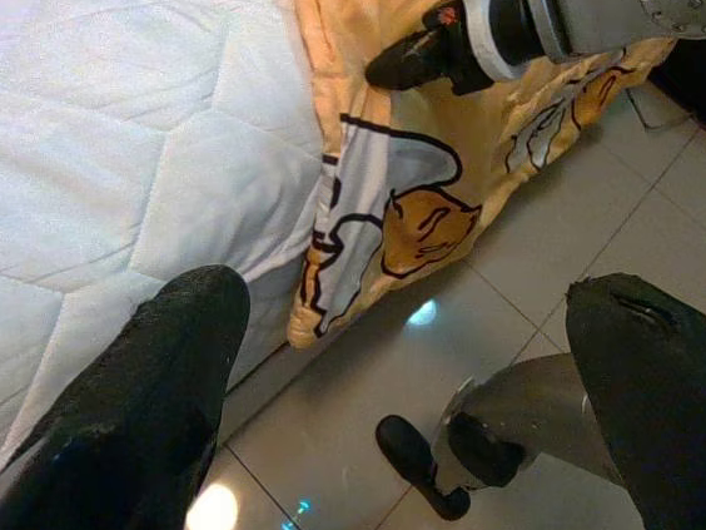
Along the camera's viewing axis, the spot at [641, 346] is 0.08 meters out.
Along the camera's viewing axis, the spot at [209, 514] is 0.73 meters out.
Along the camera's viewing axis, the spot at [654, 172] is 1.20 meters out.
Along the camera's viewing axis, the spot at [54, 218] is 0.27 meters out.
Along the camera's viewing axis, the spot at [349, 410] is 0.83 meters out.
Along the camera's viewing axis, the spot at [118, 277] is 0.29 meters out.
